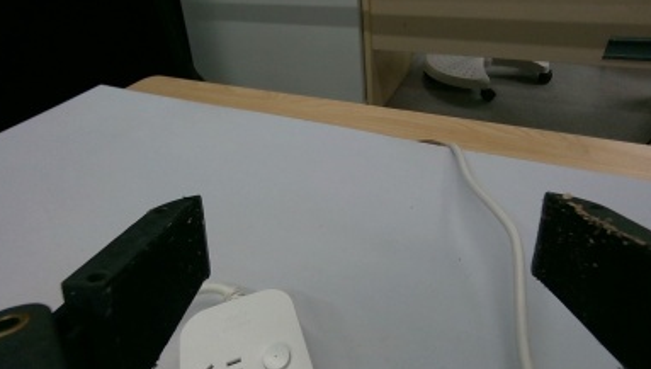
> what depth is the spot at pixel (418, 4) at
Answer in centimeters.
The depth is 116.0 cm.
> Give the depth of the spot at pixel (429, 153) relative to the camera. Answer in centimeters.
The camera is 38.7 cm from the spot at pixel (429, 153).
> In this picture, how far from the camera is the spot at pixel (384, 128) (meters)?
0.477 m or so.
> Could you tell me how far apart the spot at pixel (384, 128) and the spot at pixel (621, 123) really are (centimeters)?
They're about 126.4 cm apart.
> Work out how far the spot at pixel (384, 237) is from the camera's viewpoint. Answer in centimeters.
Maybe 29.9 cm.
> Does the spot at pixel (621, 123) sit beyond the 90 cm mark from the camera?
Yes
